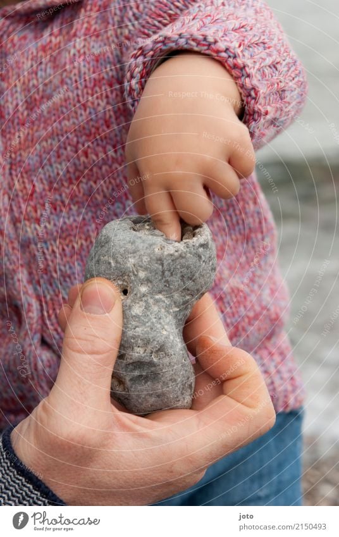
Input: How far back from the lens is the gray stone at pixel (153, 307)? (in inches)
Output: Approx. 17 in.
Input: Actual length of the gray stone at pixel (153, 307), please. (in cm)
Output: Approx. 9 cm.
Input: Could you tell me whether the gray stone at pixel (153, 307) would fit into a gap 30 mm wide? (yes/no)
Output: No.
